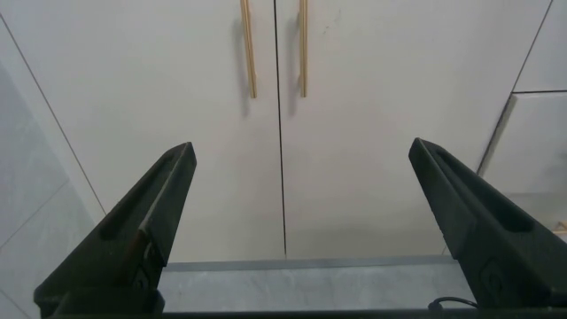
### Where along the depth axis is the point at <248, 18>, counting from the camera?
38.9 centimetres

### What's the z-distance of the point at <404, 167> from the camera?
57.0 centimetres

### Given 37 centimetres, is the cupboard doors at <354, 133> nearer the camera than that? (yes/no)
No

### Would the point at <314, 81> be farther from the viewpoint than the point at <243, 231>? (yes/no)
No

### From where this photo was taken, how far away is the point at <95, 51>?
43.6 centimetres

### How far into the scene is the point at <547, 73>, counting from the camera?
46.7 centimetres

### How far from the camera would you say the point at <33, 70> is?
45.2 centimetres

